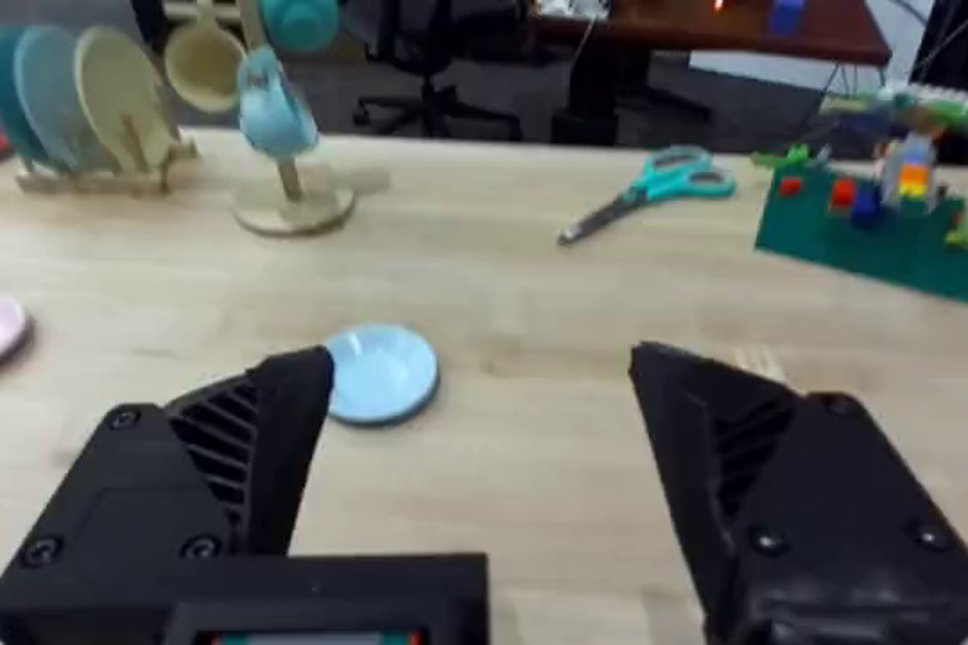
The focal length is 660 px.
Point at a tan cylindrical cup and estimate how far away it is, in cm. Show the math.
Position in the image: (205, 52)
Endpoints: (171, 84), (237, 40)
Apparent size = sqrt((237 - 171)^2 + (84 - 40)^2) = 79 px
True size: about 5.6 cm
Depth = focal length * true size / apparent size = 660 * 5.6 / 79 = 46.8 cm
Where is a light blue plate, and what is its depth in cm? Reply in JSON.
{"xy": [384, 357], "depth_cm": 42.3}
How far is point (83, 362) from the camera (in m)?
0.421
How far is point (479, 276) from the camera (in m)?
0.494
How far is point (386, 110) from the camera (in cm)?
270.7
